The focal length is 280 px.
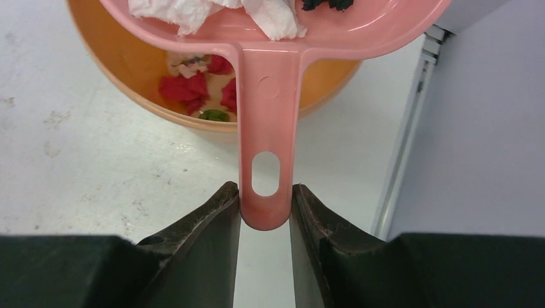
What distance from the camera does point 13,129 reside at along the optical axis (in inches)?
15.76

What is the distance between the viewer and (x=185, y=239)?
2.79 inches

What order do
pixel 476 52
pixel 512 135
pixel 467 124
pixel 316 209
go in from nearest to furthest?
pixel 316 209, pixel 512 135, pixel 467 124, pixel 476 52

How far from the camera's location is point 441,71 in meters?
0.484

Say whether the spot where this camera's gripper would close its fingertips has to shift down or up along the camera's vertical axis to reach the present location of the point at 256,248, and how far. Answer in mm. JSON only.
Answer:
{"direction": "down", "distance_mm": 128}

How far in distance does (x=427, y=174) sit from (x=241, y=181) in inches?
15.60

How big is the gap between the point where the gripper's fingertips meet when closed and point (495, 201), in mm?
300

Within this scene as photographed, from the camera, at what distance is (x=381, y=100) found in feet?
1.551

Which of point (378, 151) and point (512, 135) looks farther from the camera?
point (378, 151)

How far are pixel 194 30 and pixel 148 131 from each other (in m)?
0.340

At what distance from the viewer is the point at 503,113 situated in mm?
332

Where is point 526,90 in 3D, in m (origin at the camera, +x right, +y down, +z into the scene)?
(0.292, -0.072, 0.315)

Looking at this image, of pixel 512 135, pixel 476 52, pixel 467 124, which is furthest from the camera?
pixel 476 52

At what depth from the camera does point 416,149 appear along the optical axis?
18.73 inches

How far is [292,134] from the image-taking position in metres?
0.125

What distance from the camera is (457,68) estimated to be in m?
0.443

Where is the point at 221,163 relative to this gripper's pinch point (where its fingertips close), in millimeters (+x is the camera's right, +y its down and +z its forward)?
(-73, -2, 283)

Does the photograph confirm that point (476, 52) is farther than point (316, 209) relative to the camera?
Yes

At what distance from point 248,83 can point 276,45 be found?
0.019m

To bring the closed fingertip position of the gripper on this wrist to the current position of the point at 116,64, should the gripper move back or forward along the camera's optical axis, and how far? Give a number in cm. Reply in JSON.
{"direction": "forward", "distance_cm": 6.1}

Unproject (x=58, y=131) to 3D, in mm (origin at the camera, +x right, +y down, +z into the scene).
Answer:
(-314, -33, 407)

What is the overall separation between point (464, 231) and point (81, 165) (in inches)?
20.63

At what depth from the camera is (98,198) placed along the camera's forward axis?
407 millimetres

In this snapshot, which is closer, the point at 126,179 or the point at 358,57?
the point at 358,57

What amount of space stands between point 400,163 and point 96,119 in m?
0.493

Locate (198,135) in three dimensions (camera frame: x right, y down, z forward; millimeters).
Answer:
(-111, -28, 431)

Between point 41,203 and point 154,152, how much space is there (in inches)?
6.82
